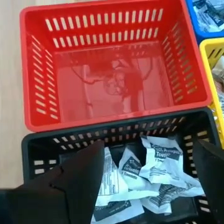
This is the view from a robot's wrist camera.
Q1. Along the approach axis only, how far from the fingertips to the slotted red tray at x=114, y=68 in cm? Number only.
A1. 13.6

Q2. Find how much the slotted red tray at x=114, y=68 is above or below the end effector axis, per the wrist camera. I need it in cm. Number only. Use signs: + is up.
A2. 2.3

Q3. Which way, and how far, should the hand shift sideways to be centered on the slotted red tray at x=114, y=68 in cm? Number only. Count left as positive.
A3. 2.6

